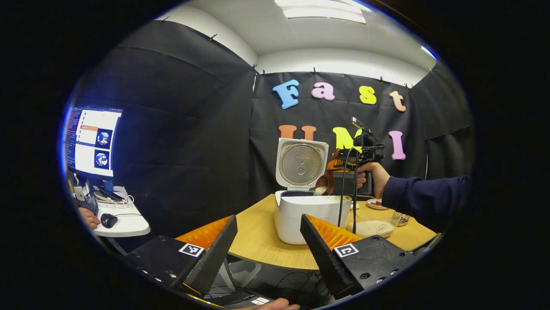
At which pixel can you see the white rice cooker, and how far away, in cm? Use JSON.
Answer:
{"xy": [290, 221], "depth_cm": 33.7}

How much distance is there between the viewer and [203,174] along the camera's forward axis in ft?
2.753

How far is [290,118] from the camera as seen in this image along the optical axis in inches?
47.06

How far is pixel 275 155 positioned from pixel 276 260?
3.121 feet

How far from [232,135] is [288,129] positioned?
483 millimetres

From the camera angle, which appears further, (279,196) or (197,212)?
(197,212)

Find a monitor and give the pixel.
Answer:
[92, 140]

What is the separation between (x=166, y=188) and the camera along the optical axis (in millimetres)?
603

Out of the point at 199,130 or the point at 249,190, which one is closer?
the point at 199,130

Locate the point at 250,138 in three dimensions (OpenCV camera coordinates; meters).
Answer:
(-0.214, -0.196, 1.207)

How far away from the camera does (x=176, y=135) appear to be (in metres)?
0.646

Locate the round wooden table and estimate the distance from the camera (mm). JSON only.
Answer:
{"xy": [258, 241], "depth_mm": 375}

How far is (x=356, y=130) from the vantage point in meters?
1.005

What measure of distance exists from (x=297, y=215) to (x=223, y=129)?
877 mm

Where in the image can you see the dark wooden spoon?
(327, 183)

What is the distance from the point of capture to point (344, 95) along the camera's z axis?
3.495 ft

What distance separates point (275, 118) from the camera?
48.19 inches

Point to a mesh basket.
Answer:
[401,219]

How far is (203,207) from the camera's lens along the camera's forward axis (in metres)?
0.827

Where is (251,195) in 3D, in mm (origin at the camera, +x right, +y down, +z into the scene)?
(-209, 382, 1195)

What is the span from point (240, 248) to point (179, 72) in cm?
103.1

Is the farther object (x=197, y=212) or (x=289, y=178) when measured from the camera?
(x=197, y=212)
